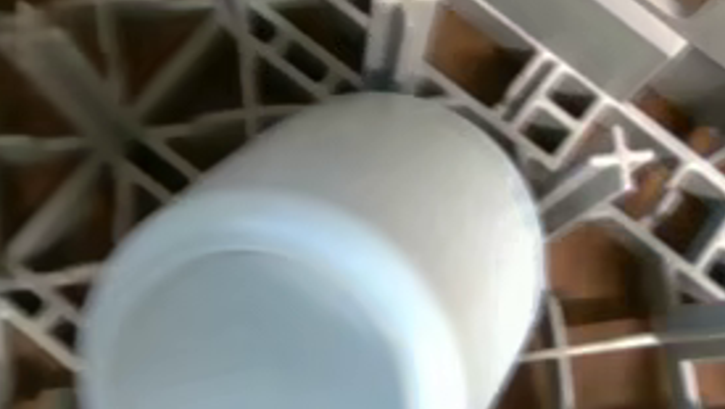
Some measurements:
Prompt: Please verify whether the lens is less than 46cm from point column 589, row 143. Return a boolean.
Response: True

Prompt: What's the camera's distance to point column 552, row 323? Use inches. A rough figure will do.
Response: 9

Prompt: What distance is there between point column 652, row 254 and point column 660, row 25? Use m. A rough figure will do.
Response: 0.07

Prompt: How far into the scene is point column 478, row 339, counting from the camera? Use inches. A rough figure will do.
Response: 5

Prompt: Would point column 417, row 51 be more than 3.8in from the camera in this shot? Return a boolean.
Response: True

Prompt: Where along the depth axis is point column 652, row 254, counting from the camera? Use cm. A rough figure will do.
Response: 24

